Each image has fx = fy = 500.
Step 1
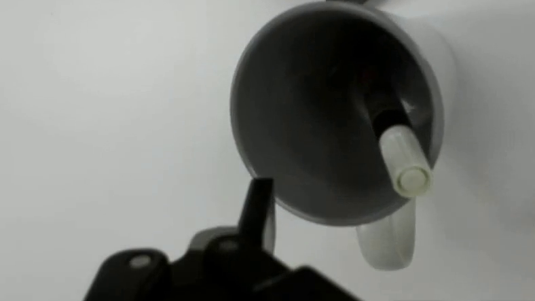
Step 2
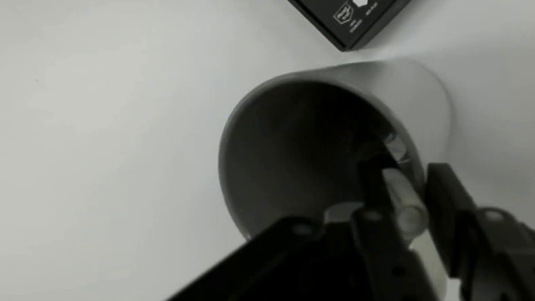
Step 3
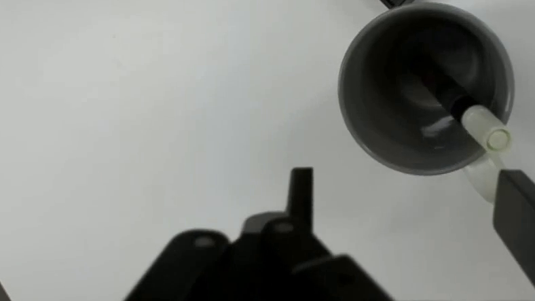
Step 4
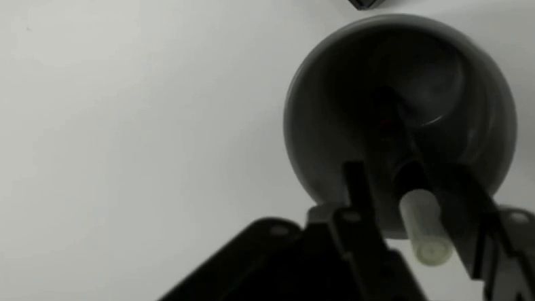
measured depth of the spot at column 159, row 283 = 41.1 cm.
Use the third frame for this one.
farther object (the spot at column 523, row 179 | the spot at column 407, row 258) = The spot at column 407, row 258.
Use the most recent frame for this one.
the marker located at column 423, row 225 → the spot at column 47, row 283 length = 38.9 cm.
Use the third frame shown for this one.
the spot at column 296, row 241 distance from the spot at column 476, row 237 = 30.9 cm.
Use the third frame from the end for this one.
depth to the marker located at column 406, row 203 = 14.8 cm.
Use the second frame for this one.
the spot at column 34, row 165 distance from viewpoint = 41.7 cm.
